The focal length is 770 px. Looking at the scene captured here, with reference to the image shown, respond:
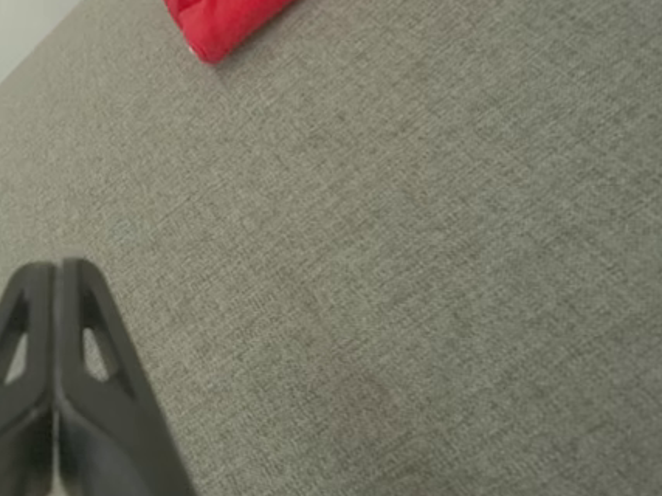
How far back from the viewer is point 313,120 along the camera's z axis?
7.83 inches

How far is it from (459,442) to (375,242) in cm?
4.5

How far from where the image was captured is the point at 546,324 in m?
0.150

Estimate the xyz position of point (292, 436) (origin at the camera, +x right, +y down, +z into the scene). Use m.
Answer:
(-0.008, 0.037, 0.157)

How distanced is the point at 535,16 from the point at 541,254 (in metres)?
0.060

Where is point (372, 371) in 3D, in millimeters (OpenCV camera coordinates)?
(7, 23, 158)

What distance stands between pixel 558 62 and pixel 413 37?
0.118 feet

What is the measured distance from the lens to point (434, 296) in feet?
0.527

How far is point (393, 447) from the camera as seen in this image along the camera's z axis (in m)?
0.149

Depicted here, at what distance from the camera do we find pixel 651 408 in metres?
0.138

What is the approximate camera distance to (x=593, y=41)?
0.176 meters

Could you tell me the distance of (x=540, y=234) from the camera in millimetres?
159

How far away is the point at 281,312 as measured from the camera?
0.172m

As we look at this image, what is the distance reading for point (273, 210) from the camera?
0.617 feet

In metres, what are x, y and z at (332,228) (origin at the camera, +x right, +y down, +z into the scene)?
(0.000, -0.004, 0.178)
